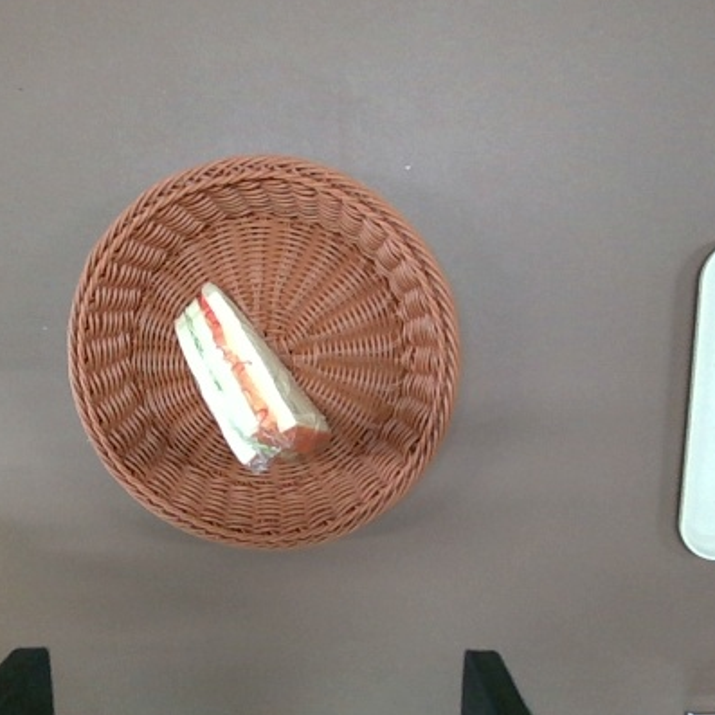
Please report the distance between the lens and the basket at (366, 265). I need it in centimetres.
Around 54.1 centimetres
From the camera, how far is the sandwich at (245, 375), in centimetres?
Around 48.3 centimetres
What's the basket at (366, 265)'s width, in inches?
Around 11.4 inches
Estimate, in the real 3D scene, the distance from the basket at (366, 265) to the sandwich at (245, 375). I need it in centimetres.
Around 13.9 centimetres
